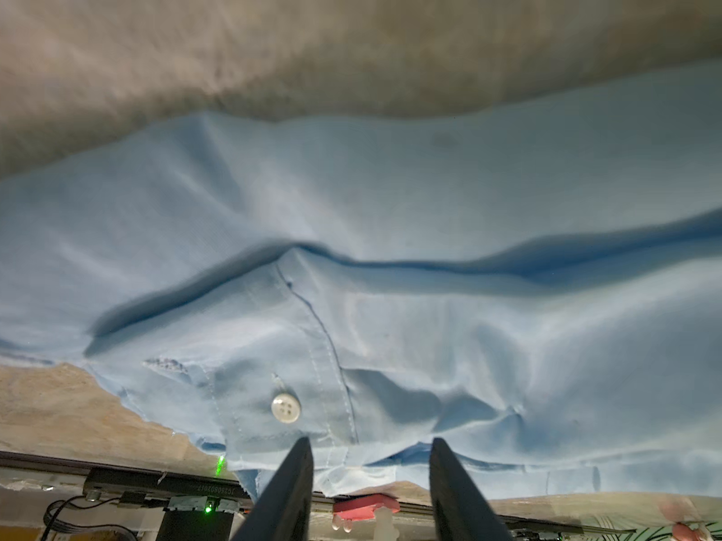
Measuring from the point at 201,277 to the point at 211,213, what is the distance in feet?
0.076

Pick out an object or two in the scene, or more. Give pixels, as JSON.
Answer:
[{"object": "white button", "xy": [285, 407]}]

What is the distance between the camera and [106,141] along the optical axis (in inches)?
2.61

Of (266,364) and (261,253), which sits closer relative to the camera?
(261,253)

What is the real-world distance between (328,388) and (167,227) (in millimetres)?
69

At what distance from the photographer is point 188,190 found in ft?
0.227

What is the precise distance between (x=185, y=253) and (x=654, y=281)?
0.114 m

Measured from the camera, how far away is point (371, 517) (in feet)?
1.135

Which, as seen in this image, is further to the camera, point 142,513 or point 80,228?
point 142,513

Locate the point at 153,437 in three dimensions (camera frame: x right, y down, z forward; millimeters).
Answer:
(-142, 108, 211)

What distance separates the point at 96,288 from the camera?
8.8 cm

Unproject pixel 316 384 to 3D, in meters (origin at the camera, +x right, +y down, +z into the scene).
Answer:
(-0.016, 0.038, 0.108)

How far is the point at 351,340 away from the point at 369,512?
34.0cm

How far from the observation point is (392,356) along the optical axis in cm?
9.7

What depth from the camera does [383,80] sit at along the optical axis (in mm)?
58

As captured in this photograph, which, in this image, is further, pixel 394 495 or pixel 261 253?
pixel 394 495

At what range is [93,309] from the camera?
3.78 inches

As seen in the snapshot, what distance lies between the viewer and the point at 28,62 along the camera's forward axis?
5.8cm
